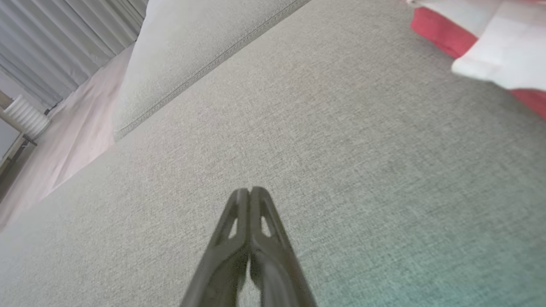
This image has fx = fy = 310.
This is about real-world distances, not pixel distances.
Going straight from point (452, 92) to point (324, 136) covers 6.6 centimetres.
Comparing point (149, 98) with point (440, 72), the nearer to the camera is point (440, 72).
Looking through the camera, point (324, 136) is about 18.5 centimetres away.
Seen from the camera, point (342, 125) lies at a depth of 18.4 centimetres.
The scene depth at point (67, 127) is 240.8 centimetres.
Looking through the camera, point (452, 92) is about 16.4 centimetres away.
A straight line from point (13, 171) to point (342, 125) would be 321.1 centimetres long.
By my estimate, point (13, 171) is 246.8 centimetres from the camera.
